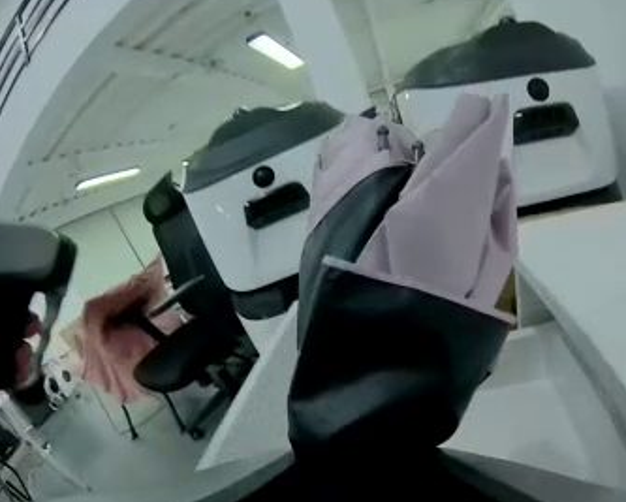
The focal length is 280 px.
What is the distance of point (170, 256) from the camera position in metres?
1.45

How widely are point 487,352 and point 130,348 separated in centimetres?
173.8

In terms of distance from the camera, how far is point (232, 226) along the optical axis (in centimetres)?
78.5

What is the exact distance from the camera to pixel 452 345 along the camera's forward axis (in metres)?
0.07

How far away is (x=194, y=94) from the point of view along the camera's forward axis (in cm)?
341.1

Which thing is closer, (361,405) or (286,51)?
(361,405)

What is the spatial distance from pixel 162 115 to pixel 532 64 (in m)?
4.13

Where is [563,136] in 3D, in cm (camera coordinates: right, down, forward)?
(55.9, -29.8, 50.2)

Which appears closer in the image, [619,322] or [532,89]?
[619,322]

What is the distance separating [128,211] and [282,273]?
5.54m

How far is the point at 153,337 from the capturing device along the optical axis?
4.681 ft

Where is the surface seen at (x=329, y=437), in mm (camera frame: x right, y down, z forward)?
(4, 57, 76)

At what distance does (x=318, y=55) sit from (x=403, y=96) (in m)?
0.77

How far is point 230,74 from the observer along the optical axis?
3274mm

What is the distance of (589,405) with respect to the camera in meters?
0.17

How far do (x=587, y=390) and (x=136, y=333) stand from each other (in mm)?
1785

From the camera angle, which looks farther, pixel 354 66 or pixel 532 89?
pixel 354 66

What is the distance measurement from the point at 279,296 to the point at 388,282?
0.76 meters

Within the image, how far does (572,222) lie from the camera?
0.764 feet

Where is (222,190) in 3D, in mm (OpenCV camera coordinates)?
(-236, -160, 753)

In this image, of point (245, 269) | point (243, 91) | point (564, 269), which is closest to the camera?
point (564, 269)

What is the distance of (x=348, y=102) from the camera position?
1.29m

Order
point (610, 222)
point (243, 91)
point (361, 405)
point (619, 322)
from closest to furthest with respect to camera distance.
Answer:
point (361, 405)
point (619, 322)
point (610, 222)
point (243, 91)
